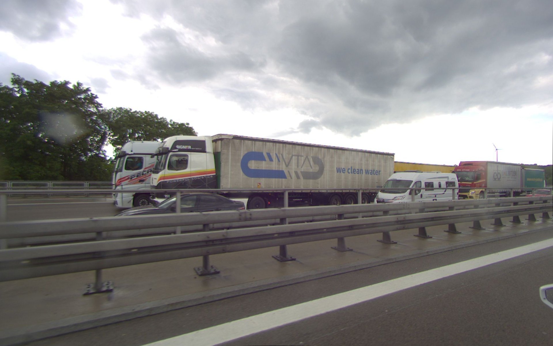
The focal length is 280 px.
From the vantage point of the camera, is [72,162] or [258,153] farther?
[72,162]

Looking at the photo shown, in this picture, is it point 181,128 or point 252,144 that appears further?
point 181,128

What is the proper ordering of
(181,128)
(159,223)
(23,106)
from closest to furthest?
(159,223) < (23,106) < (181,128)

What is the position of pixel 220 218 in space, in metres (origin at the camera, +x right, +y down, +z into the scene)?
(-0.86, 0.62, 4.23)

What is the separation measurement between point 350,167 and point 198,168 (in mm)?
10199

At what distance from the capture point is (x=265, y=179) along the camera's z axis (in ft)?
51.0

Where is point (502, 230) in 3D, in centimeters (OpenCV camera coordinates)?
(587, 141, 744)

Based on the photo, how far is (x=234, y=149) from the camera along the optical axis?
14550 millimetres

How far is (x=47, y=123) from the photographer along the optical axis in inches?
1264

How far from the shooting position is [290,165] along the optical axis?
16.5 meters

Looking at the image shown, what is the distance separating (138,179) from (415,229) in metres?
14.2

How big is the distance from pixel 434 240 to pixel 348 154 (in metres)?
13.1

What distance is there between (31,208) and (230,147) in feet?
38.1

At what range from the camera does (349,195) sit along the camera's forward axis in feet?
62.8

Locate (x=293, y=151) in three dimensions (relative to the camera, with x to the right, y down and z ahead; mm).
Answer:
(858, -1314, 16521)

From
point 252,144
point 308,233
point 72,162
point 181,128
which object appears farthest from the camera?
point 181,128

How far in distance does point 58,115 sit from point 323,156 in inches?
1212

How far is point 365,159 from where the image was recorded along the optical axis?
1978 cm

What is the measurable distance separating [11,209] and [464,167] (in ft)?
115

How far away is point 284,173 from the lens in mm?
16200

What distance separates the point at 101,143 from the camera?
4143 cm

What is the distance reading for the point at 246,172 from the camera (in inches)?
589

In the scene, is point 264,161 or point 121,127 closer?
point 264,161
